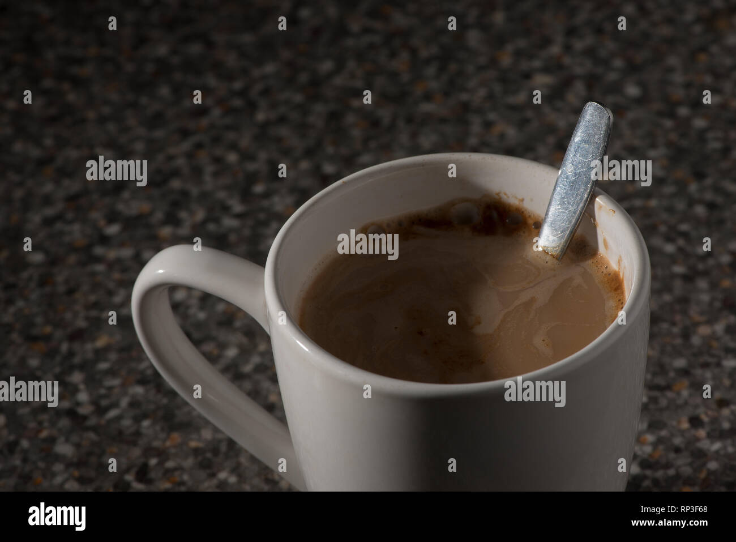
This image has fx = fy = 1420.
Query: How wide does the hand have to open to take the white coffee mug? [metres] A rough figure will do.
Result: 0.07 metres wide.
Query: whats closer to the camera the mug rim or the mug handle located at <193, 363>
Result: The mug rim is closer.
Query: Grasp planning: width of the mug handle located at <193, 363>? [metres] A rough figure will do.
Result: 0.03 metres
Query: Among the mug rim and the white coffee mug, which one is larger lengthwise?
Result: The white coffee mug is the larger one.
